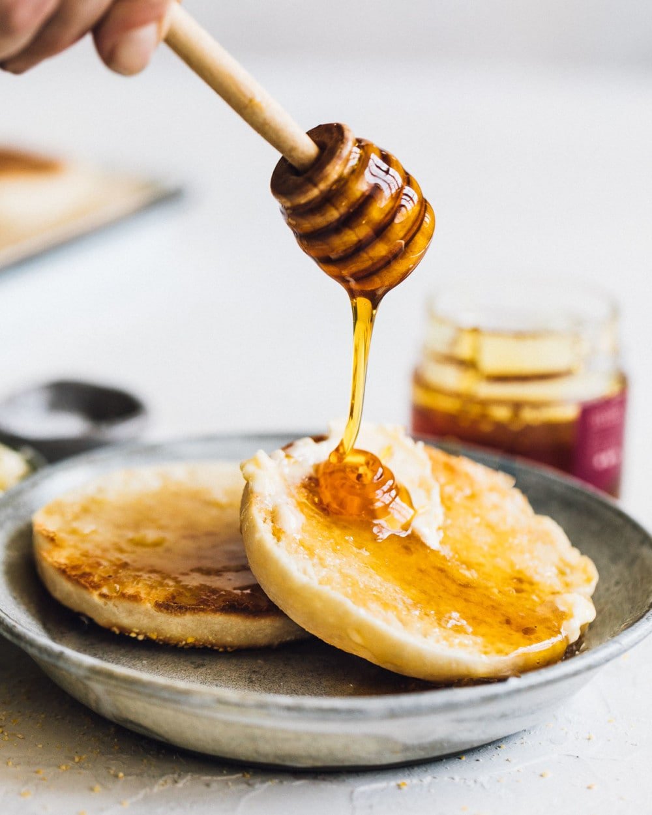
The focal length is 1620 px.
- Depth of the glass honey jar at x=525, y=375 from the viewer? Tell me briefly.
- Maybe 0.517 m.
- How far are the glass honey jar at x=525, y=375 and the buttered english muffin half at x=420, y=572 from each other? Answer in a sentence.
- It's about 0.147 m.
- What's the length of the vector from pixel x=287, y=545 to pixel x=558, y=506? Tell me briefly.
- About 0.113 m.
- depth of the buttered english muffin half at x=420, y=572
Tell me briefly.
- Depth: 0.385 m.
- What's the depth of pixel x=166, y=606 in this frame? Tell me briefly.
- Estimated at 0.386 m.
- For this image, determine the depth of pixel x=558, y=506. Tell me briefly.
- About 0.460 m.
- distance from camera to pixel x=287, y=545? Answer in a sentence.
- Its depth is about 0.375 m.
